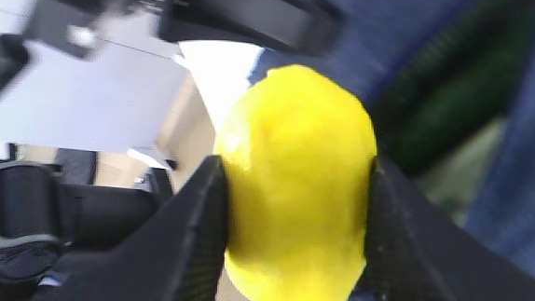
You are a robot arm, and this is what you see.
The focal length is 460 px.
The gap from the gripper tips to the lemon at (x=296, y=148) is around 2.0 centimetres.
